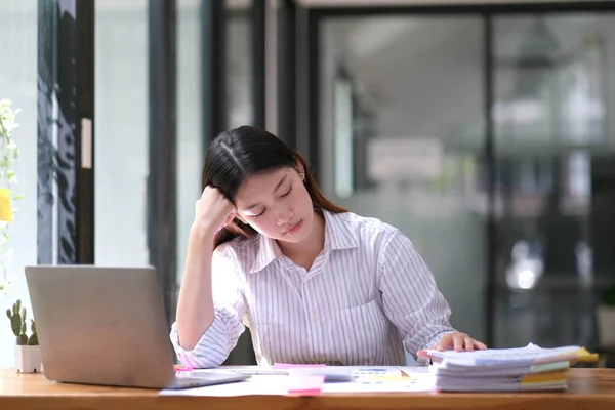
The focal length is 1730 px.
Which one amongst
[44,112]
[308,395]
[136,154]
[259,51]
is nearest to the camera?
[308,395]

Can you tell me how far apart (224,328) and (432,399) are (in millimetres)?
1240

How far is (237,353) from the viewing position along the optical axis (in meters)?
8.12

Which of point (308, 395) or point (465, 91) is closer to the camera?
point (308, 395)

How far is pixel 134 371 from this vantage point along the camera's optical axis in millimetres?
3115

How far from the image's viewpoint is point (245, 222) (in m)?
4.25

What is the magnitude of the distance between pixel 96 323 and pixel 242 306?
1.05 meters

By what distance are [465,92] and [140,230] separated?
5010 millimetres

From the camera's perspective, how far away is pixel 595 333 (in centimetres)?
1041

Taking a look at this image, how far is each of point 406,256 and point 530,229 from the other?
21.5ft

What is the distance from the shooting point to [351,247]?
13.5ft

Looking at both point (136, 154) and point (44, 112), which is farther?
point (136, 154)

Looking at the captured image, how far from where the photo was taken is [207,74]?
7264 mm

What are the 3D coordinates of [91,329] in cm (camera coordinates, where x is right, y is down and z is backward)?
(-40, 23, -317)

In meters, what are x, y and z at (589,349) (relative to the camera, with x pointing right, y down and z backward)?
(1.67, 0.85, -10.22)

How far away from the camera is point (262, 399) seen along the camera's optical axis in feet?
9.38

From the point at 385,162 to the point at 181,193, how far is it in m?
4.20

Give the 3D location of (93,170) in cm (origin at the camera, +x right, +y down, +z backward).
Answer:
(-62, -10, -504)

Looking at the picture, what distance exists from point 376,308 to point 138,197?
6.53ft

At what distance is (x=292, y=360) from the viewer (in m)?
4.05

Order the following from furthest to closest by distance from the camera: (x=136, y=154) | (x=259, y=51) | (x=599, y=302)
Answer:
(x=599, y=302) > (x=259, y=51) > (x=136, y=154)

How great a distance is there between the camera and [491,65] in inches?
420

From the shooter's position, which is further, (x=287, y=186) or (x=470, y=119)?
(x=470, y=119)
